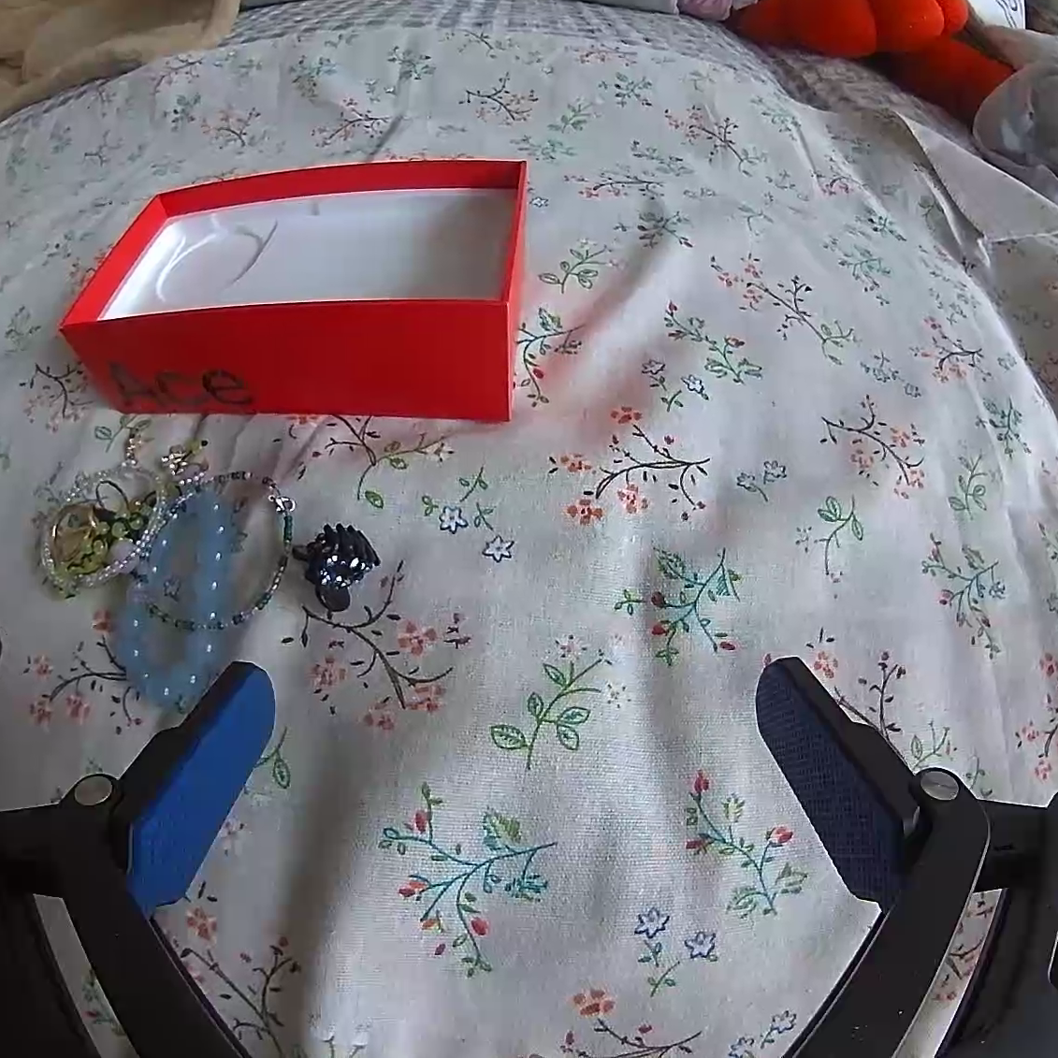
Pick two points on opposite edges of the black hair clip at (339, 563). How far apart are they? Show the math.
Real span ~ 2.1 cm
Opposite edges: (313, 583), (369, 543)
Span in the image = sqrt((369 - 313)**2 + (583 - 543)**2) = 69 px
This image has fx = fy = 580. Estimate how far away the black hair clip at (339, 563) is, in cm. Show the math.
Distance from the camera = focal length * real span / span in the image = 580 * 2.1 / 69 = 17.7 cm
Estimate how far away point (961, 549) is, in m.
0.190
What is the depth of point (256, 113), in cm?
35.6
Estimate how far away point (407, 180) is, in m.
0.209
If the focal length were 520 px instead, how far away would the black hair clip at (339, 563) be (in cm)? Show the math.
Distance from the camera = focal length * real span / span in the image = 520 * 2.1 / 69 = 15.8 cm
